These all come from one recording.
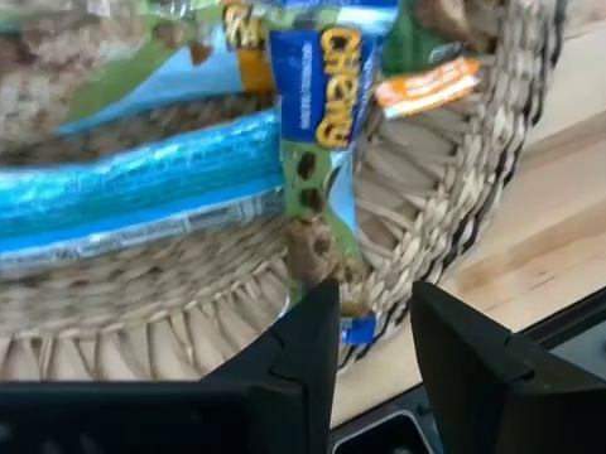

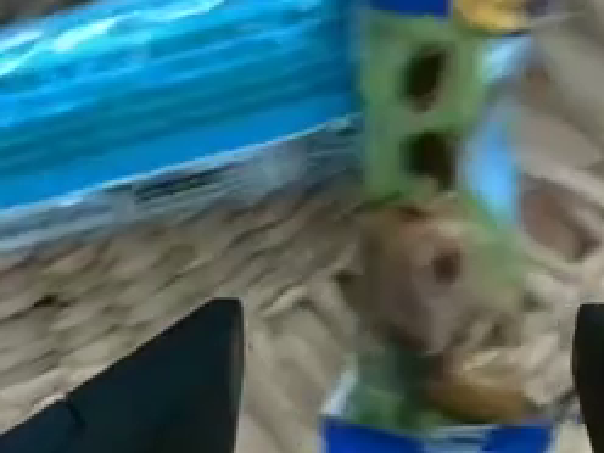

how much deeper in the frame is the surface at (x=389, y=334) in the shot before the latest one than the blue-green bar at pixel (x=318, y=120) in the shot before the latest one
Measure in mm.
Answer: 80
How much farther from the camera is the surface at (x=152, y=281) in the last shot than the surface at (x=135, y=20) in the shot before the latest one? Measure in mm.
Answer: 25
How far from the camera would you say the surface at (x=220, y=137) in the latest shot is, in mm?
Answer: 110
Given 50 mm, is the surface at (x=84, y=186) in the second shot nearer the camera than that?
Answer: no
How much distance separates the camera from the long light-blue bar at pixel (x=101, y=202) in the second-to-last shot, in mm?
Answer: 133
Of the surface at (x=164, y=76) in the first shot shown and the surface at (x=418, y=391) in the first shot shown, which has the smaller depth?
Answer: surface at (x=164, y=76) in the first shot shown
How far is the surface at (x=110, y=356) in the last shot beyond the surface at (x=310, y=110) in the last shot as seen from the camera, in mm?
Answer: 35
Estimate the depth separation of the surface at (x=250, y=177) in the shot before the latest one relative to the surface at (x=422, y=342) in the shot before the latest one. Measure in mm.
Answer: 47
